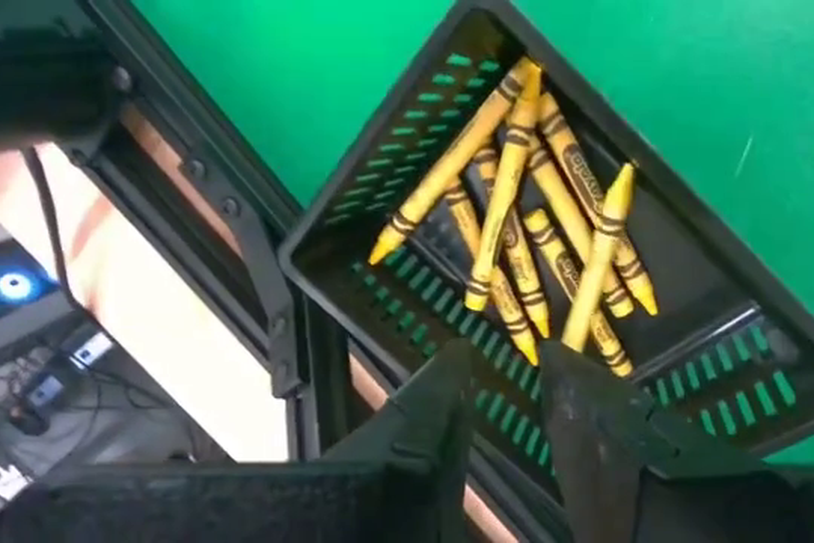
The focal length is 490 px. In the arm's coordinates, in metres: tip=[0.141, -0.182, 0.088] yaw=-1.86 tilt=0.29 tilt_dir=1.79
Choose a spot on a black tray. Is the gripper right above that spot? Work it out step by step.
Black tray: at (760, 326)
Where the gripper would land: (548, 222)
Offset right in the image ≈ 0.076 m
Offset up in the image ≈ -0.025 m
Image right, in the arm's axes = (cos(yaw), sin(yaw)) = (cos(-1.86), sin(-1.86)) = (-0.285, -0.958)
Image up, in the arm's axes = (-sin(yaw), cos(yaw)) = (0.958, -0.285)
Move = offset right × image right + offset up × image up = 0.076 × (-0.285, -0.958) + (-0.025) × (0.958, -0.285) = (-0.046, -0.066) m
Target = tip + move = (0.141, -0.182) + (-0.046, -0.066) = (0.095, -0.248) m
Length of the move = √((-0.046)² + (-0.066)²) = 0.080 m
Lined up (within 0.02 m)? 0.080 ≥ 0.02, so no
